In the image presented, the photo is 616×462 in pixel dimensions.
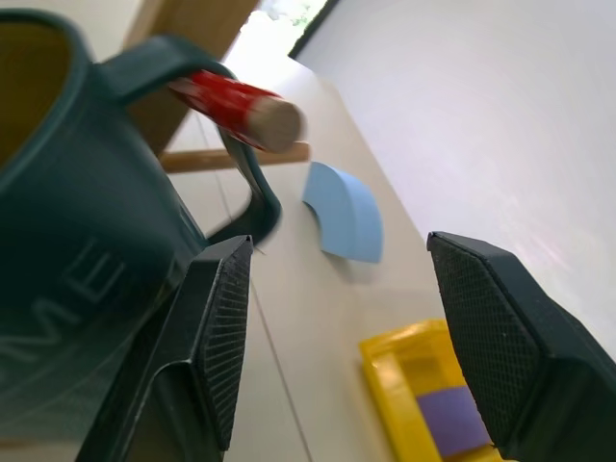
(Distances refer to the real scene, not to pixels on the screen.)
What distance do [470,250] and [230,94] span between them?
6.2 cm

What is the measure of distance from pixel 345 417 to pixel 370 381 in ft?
0.121

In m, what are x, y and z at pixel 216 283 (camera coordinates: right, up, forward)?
(-0.016, -0.010, 0.071)

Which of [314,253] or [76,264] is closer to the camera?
[76,264]

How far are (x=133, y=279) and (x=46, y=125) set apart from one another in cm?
3.2

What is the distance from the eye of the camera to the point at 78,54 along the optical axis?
71 millimetres

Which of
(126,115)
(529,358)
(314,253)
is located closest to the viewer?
(529,358)

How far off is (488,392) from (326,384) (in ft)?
0.899

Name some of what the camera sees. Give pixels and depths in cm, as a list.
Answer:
- red peg (236, 105): 8.2 cm

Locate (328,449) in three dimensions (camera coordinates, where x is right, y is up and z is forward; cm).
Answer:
(2.0, -16.6, 28.6)

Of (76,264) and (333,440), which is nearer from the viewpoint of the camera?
(76,264)

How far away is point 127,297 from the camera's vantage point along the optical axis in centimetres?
7.5

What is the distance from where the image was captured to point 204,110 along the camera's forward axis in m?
0.090

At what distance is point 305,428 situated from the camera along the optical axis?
11.21 inches

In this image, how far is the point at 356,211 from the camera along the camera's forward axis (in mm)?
388

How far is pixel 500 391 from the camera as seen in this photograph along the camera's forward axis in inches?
2.63

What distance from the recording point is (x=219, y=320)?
69mm

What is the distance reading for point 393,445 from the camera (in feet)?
1.069
